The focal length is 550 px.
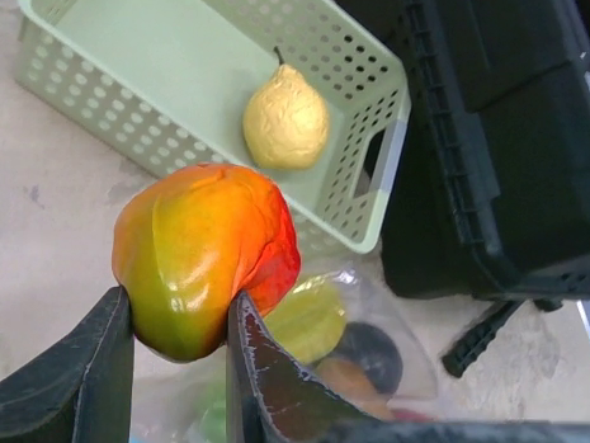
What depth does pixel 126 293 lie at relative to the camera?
13.0 centimetres

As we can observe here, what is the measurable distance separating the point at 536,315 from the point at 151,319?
625mm

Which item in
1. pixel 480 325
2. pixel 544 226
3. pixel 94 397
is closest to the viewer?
pixel 94 397

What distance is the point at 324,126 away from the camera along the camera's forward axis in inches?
17.72

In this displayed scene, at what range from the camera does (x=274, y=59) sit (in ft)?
1.753

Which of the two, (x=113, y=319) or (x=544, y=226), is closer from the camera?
(x=113, y=319)

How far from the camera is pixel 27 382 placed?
7.8 centimetres

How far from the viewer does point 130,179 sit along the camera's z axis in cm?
40.3

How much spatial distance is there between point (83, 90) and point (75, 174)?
0.062 meters

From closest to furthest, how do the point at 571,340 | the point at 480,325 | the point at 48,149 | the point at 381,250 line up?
the point at 48,149
the point at 381,250
the point at 480,325
the point at 571,340

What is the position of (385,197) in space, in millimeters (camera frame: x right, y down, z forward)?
(68, -19, 440)

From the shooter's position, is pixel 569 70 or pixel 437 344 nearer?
pixel 569 70

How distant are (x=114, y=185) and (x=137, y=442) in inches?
14.20

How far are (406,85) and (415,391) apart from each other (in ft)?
0.887

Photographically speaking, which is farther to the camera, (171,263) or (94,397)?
(171,263)

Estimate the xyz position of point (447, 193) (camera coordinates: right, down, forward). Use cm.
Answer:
(11.7, -2.2, 45.2)

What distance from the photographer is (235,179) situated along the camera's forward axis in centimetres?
15.7

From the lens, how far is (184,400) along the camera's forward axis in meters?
0.076

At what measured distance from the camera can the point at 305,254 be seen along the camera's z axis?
437 millimetres

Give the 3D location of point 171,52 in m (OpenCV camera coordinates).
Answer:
(-0.107, -0.147, 0.462)

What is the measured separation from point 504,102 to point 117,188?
303mm

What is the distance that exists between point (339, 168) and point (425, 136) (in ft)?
0.264

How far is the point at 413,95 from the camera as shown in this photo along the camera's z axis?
495 millimetres
